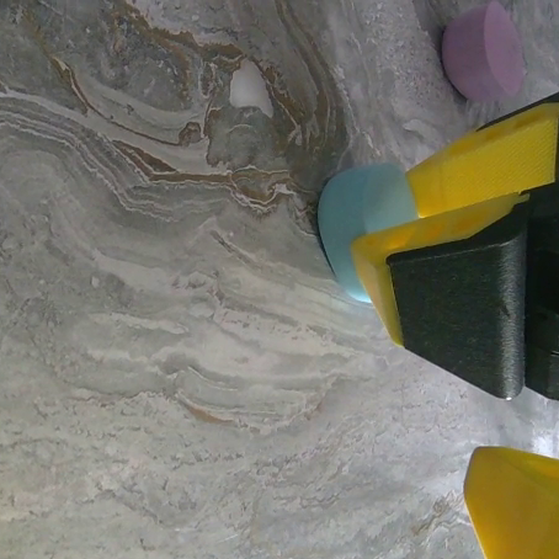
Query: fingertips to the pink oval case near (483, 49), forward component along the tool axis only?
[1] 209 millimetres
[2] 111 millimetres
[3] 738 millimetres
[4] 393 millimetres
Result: [1] 209 millimetres
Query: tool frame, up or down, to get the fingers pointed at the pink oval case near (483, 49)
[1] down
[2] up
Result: [2] up
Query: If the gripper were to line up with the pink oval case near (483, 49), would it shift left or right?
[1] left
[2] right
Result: [2] right
